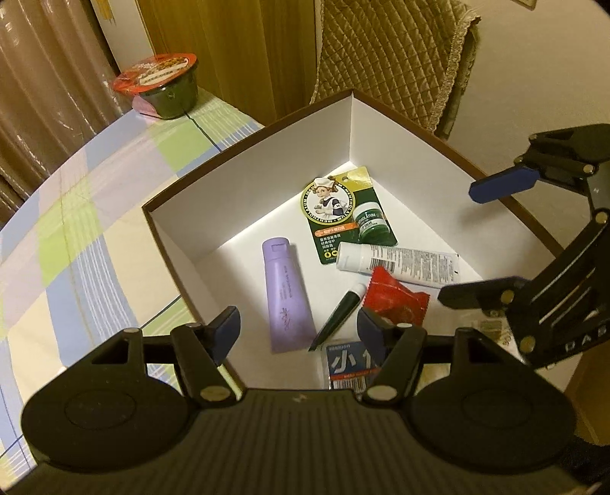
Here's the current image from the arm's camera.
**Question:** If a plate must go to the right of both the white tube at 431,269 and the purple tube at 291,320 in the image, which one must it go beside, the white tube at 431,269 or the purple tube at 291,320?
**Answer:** the white tube

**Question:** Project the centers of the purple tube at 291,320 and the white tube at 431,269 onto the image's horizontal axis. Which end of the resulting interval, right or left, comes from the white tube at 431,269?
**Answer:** right

